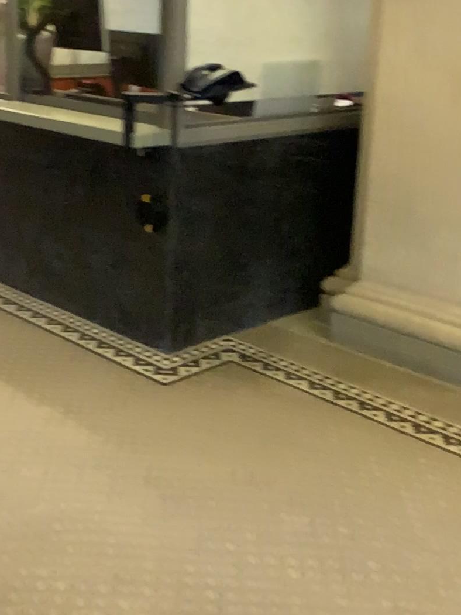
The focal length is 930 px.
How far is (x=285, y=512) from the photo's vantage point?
291cm

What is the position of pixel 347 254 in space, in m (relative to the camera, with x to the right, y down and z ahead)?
(0.59, -0.27, 4.77)

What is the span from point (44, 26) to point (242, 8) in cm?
127

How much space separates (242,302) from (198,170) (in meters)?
0.72

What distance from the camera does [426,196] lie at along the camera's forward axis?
12.9ft

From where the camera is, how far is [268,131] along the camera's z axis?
4.20m

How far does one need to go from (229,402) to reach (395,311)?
34.9 inches

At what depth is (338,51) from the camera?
453 cm

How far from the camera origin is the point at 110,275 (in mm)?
4247

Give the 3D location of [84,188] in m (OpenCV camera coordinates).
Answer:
(-0.68, -0.55, 4.25)

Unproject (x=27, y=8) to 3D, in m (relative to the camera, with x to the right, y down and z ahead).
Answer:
(-1.06, -1.56, 4.69)

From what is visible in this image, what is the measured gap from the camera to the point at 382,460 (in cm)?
326

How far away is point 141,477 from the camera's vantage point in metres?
3.06

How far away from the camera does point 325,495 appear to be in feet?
9.90

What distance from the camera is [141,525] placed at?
279 centimetres
